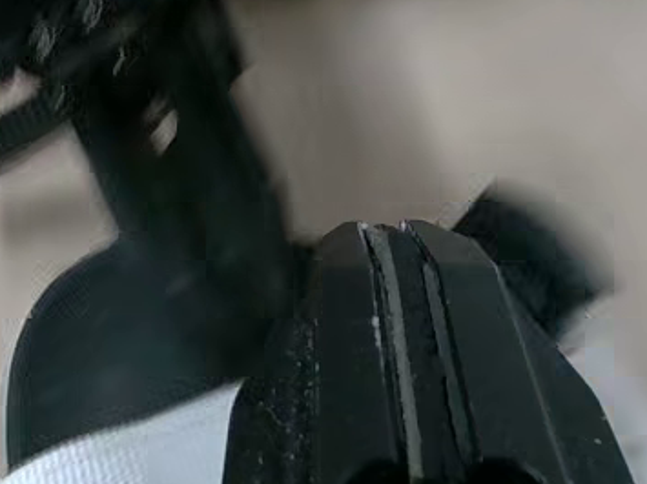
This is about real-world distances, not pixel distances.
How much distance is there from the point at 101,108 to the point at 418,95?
104 mm

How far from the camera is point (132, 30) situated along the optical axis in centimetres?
12.9

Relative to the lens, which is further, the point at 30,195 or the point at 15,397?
the point at 30,195

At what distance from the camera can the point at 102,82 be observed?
0.138 m

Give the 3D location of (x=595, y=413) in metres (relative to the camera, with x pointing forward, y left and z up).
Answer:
(0.065, -0.024, -0.015)

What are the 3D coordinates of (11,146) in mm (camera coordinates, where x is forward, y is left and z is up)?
(162, 72, 22)

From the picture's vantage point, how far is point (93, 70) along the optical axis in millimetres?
135

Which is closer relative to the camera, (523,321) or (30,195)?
(523,321)

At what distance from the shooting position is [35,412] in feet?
0.445

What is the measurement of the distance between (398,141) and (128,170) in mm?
88

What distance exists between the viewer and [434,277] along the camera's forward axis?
0.074m

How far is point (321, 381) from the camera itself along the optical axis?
0.063 metres

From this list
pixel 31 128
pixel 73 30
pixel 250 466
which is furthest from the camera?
pixel 31 128

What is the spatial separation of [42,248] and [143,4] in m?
0.078

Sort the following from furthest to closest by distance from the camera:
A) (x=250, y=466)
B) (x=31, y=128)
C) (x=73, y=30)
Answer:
(x=31, y=128) → (x=73, y=30) → (x=250, y=466)

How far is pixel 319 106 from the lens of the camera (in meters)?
0.207

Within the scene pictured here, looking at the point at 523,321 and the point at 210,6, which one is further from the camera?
the point at 210,6

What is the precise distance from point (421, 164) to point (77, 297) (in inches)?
3.88

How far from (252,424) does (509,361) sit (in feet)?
0.078

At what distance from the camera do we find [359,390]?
6.3cm

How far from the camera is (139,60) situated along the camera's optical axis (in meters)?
0.136

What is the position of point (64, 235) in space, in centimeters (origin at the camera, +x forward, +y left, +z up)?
(18.0, 6.5, 0.2)
